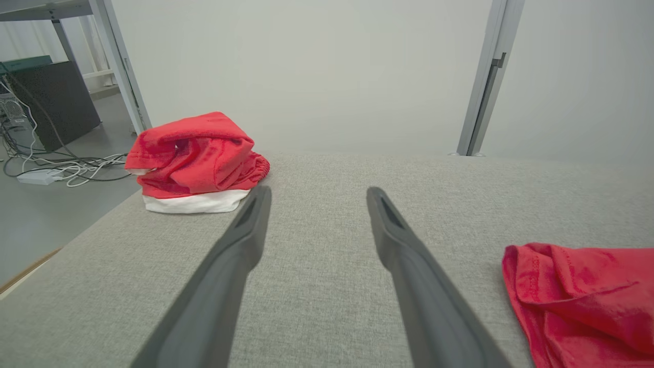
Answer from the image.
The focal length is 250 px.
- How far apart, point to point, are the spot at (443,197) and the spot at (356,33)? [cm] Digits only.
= 48.5
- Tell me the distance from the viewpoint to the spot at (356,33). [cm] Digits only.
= 59.8
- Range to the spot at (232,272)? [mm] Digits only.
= 69
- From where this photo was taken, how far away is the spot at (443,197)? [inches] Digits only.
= 11.8
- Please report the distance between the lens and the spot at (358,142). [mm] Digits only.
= 745
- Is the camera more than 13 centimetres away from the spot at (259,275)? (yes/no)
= Yes.
